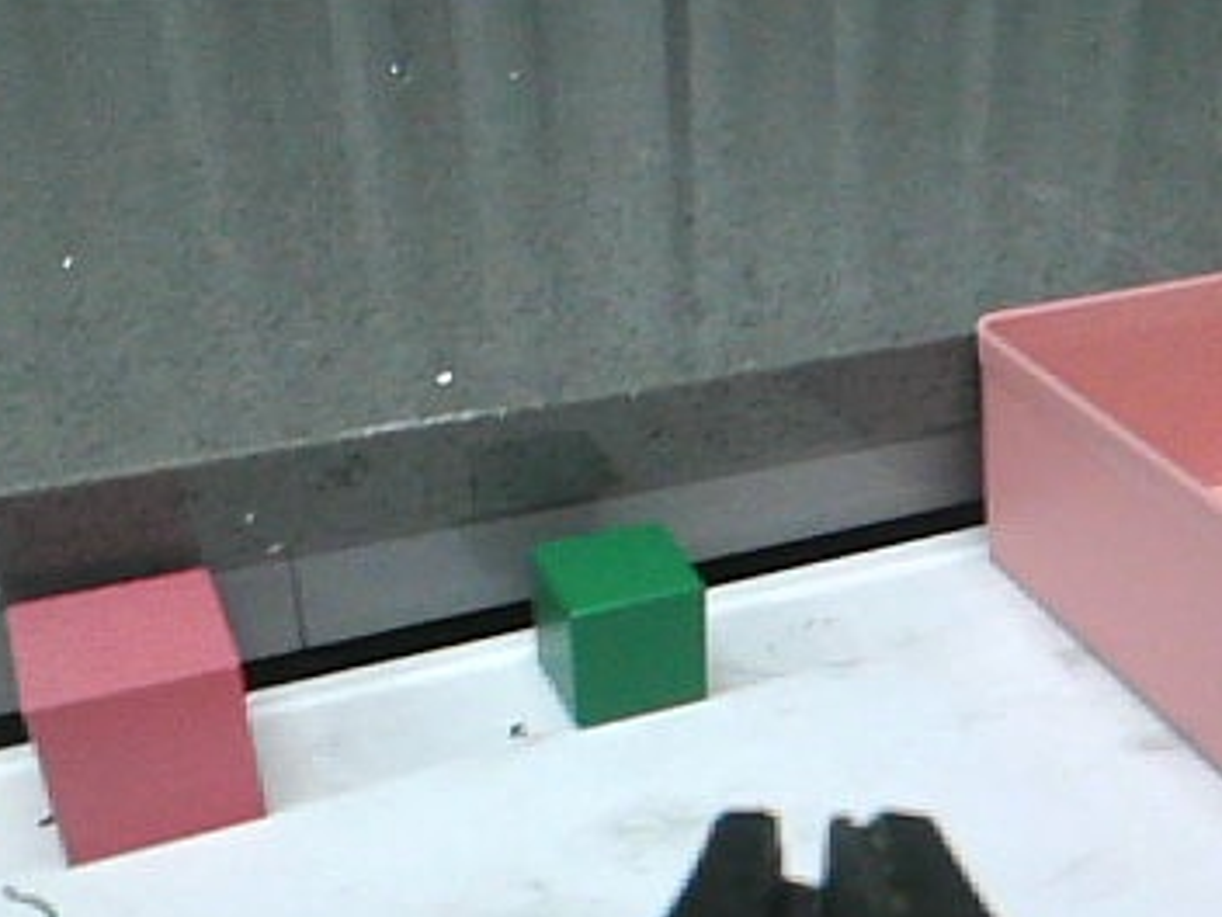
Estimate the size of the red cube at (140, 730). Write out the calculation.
Physical size ≈ 8.0 cm
Opposite edges: (109, 587), (165, 838)
Size in the image = √((165 − 109)² + (838 − 587)²) = 257 px
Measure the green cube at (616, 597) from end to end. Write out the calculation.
Physical size ≈ 6.3 cm
Opposite edges: (604, 531), (638, 709)
Size in the image = √((638 − 604)² + (709 − 531)²) = 181 px
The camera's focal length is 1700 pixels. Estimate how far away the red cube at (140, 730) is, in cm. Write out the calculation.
Distance from the camera = focal length × physical size ÷ size in the image = 1700 × 8.0 ÷ 257 = 52.9 cm
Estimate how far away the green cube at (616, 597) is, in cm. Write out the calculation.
Distance from the camera = focal length × physical size ÷ size in the image = 1700 × 6.3 ÷ 181 = 59.2 cm
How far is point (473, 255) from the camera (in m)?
0.707
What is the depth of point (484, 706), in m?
0.594
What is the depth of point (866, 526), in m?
0.688
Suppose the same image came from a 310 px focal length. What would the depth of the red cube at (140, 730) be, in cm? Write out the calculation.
Distance from the camera = focal length × physical size ÷ size in the image = 310 × 8.0 ÷ 257 = 9.6 cm
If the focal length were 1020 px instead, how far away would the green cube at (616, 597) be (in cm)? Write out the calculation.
Distance from the camera = focal length × physical size ÷ size in the image = 1020 × 6.3 ÷ 181 = 35.5 cm
